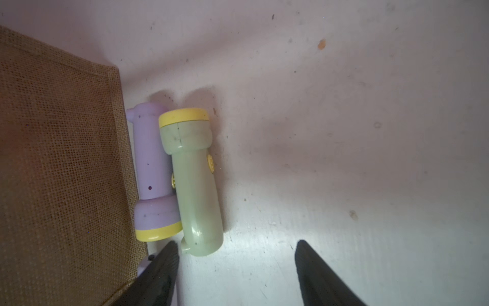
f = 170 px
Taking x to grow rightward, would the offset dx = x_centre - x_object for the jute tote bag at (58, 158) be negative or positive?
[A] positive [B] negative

A

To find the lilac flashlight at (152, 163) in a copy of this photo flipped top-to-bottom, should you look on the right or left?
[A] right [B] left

B

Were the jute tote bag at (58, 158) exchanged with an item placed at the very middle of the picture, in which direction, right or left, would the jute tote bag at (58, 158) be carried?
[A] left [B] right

B

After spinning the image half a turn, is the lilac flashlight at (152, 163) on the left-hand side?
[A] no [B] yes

A

